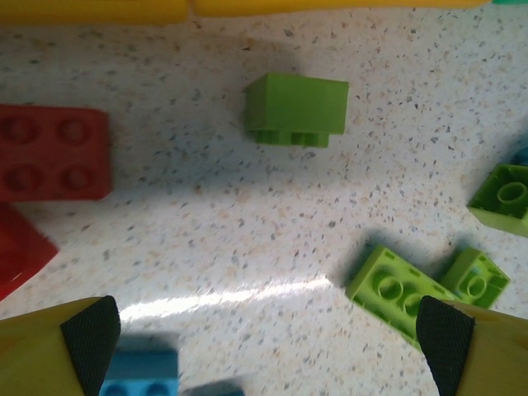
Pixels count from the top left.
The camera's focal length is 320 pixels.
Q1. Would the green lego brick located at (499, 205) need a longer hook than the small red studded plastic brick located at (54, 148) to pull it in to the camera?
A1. yes

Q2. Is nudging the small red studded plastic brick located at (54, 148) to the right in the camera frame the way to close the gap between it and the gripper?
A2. yes

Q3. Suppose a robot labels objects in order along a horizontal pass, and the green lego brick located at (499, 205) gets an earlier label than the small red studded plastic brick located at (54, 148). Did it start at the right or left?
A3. right

